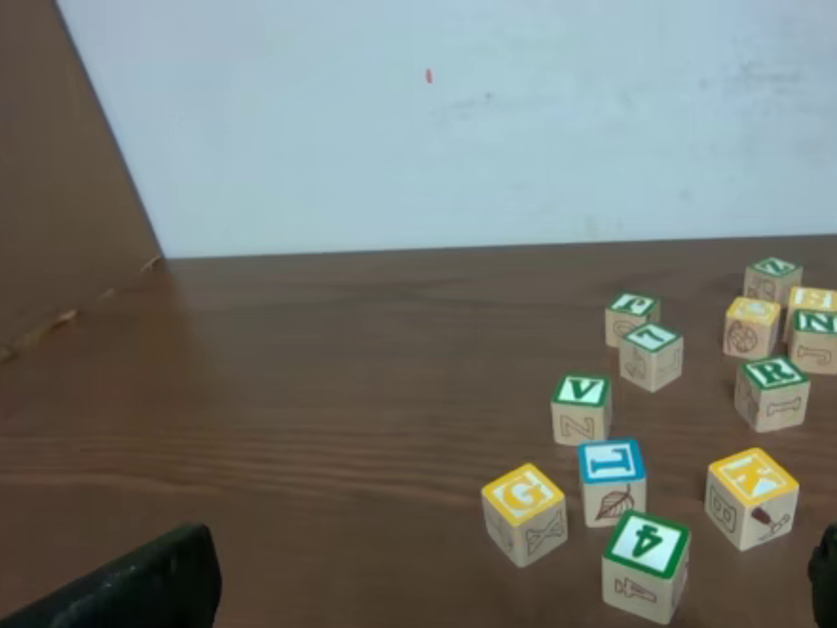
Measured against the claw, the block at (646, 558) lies right.
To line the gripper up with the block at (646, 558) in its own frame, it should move 5.7 centimeters right and 11.9 centimeters down.
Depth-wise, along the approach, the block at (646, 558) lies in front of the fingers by 11.7 centimeters.
